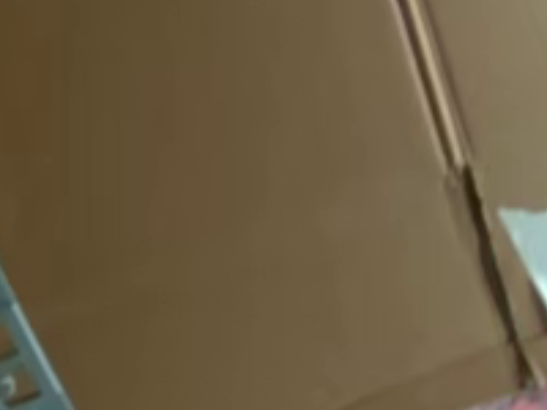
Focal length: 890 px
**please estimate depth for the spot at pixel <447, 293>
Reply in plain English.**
The camera is separated from the spot at pixel <447, 293> by 0.815 m.

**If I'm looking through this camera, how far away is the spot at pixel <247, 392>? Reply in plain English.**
In this image, the depth of the spot at pixel <247, 392> is roughly 0.806 m.

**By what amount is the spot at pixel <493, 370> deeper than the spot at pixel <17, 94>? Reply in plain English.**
The difference in camera distance, the spot at pixel <493, 370> minus the spot at pixel <17, 94>, is 0.132 m.

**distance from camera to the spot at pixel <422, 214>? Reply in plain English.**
The range from the camera to the spot at pixel <422, 214> is 0.793 m.

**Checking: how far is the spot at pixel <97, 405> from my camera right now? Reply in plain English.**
The spot at pixel <97, 405> has a depth from the camera of 0.787 m.

